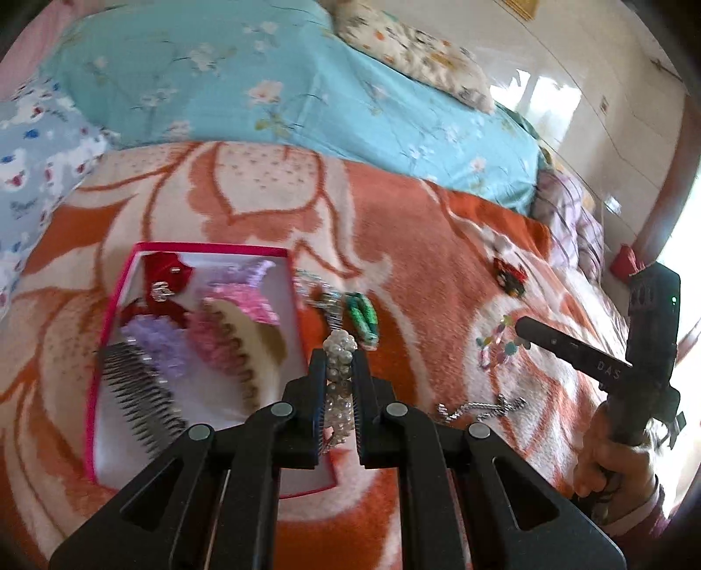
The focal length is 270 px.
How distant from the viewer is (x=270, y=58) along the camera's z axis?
0.339 meters

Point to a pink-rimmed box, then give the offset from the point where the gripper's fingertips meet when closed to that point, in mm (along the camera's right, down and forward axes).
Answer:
(210, 251), offset (-161, -81, 188)

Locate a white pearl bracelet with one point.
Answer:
[338,351]

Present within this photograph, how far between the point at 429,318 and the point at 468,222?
13.87 inches

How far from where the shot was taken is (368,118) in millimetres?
480

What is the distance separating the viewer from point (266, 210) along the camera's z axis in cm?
41.6

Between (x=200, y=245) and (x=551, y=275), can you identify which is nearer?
(x=200, y=245)

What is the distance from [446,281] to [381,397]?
0.389 metres

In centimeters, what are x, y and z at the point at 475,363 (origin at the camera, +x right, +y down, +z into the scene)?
(18.8, 10.4, 32.5)

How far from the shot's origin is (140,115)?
33.5 cm

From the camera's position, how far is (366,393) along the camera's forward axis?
0.087 metres

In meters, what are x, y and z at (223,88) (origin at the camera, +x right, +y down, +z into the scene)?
(-0.204, -0.357, 0.358)

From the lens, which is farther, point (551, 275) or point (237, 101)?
point (551, 275)

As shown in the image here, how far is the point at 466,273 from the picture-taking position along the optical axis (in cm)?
45.4

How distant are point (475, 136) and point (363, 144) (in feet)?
1.110

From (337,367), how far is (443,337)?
27.8 centimetres

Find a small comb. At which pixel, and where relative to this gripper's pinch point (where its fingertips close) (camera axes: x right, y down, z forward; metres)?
[324, 303], offset (-0.015, -0.015, 0.213)

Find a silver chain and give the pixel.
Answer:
(501,408)

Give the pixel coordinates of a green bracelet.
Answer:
(364,314)

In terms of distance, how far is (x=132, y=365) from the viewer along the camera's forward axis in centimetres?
17.3

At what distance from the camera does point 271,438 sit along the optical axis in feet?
0.216

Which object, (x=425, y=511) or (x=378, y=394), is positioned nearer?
(x=425, y=511)
